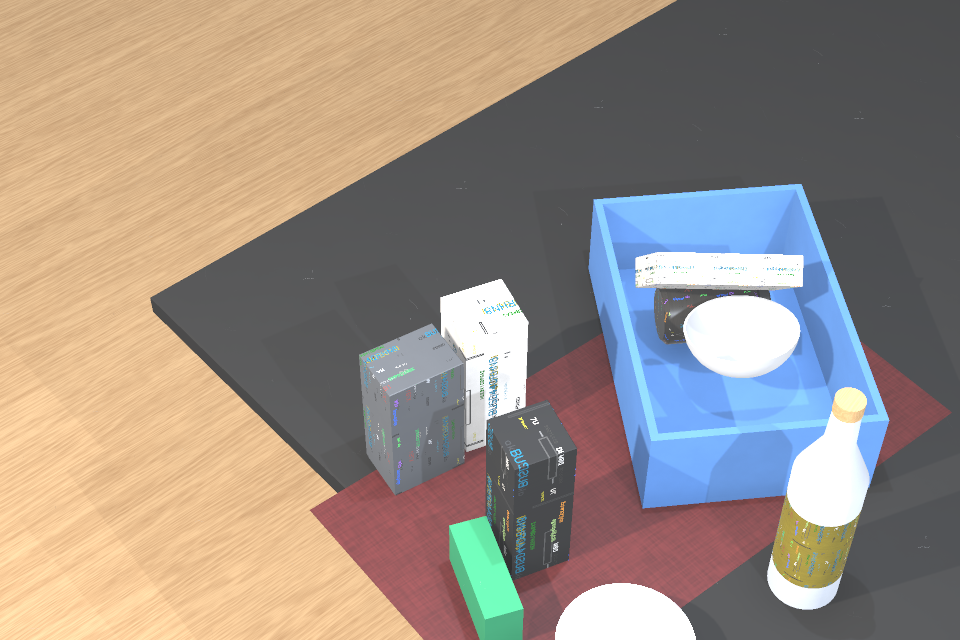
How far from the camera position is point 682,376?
1915 millimetres

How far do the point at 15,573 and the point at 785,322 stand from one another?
132.4 cm

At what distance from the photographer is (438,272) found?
203.8 cm

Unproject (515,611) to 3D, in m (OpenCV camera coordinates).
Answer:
(0.036, 0.296, 1.621)

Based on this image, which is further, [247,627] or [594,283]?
[247,627]

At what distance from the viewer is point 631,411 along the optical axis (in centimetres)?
180.7

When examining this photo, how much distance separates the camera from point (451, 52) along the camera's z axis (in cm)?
341.8

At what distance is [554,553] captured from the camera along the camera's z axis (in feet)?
5.629

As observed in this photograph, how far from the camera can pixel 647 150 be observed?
2200mm

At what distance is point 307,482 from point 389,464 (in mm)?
893

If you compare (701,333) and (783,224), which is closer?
(701,333)

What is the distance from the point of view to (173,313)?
1.988 metres

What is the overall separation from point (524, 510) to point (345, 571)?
3.088ft

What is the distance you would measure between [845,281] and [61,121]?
1.838m

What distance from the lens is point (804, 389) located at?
74.87 inches

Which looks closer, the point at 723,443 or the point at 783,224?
the point at 723,443

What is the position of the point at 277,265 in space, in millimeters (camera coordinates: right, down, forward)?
(-259, -70, 2046)
